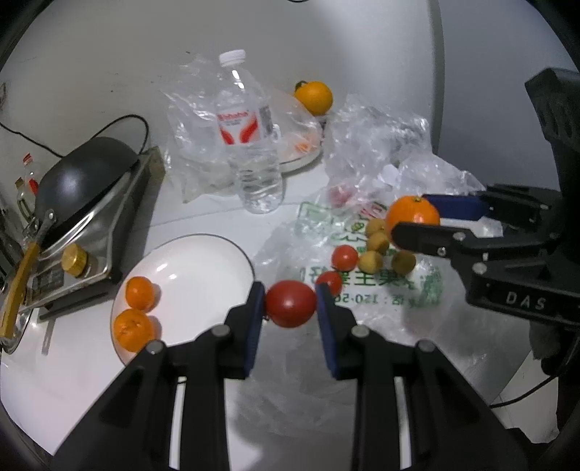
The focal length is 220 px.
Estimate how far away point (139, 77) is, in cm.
35.6
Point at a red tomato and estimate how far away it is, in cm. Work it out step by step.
Location: (291, 303)
Opposite edges: (291, 279), (291, 328)
Size in pixels = 328 − 279 = 49 px
Physical size ≈ 2.6 cm
Distance from the camera = focal length × physical size / size in pixels = 220 × 2.6 / 49 = 11.7 cm
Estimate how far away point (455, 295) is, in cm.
17.7
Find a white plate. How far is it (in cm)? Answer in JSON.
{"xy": [203, 268], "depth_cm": 24.2}
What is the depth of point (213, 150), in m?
0.284
